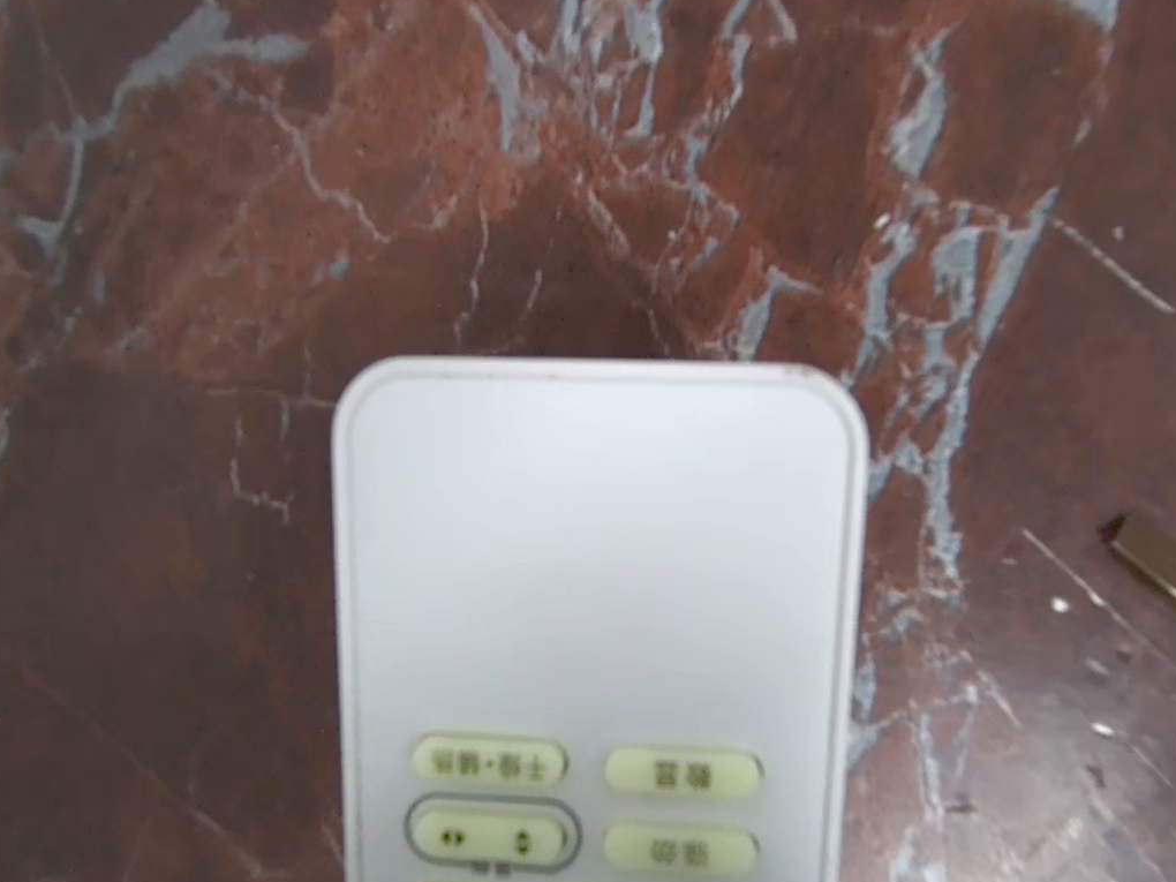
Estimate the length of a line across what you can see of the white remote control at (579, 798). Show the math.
Real size: about 5.4 cm
Opposite edges: (343, 798), (844, 798)
Apparent size = 844 - 343 = 501 px
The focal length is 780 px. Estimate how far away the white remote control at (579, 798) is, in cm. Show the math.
Distance from the camera = focal length * real size / apparent size = 780 * 5.4 / 501 = 8.4 cm
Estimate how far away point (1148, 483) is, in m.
0.112
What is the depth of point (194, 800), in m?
0.127
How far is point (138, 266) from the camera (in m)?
0.121
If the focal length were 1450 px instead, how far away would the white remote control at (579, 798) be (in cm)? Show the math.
Distance from the camera = focal length * real size / apparent size = 1450 * 5.4 / 501 = 15.6 cm
